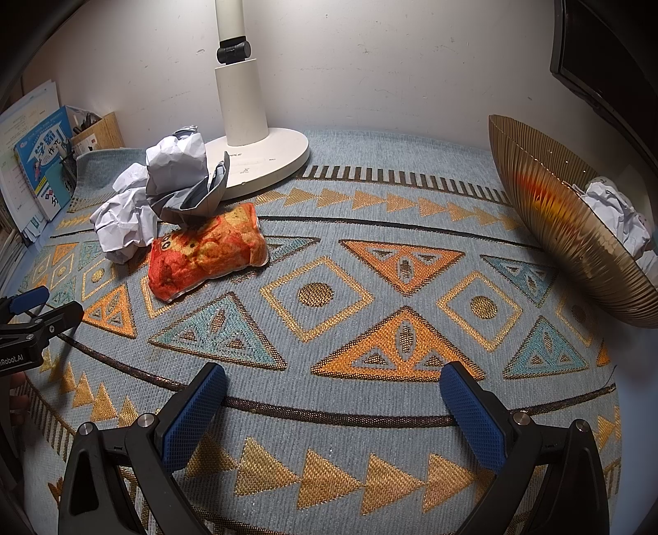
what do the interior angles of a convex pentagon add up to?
They add up to 540 degrees.

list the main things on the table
crumpled paper, orange-red packet, white stand, ribbed bowl

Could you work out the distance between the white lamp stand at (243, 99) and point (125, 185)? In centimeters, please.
roughly 14.6 cm

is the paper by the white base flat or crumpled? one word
Crumpled

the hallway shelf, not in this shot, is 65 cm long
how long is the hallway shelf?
65 cm

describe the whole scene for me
A table is covered with a patterned cloth, with a few items toward the back near a pale wall. Black gripper jaws with blue pads reach in from the bottom edge, and another similar gripper shows at the left.

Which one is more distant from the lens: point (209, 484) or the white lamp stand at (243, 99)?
the white lamp stand at (243, 99)

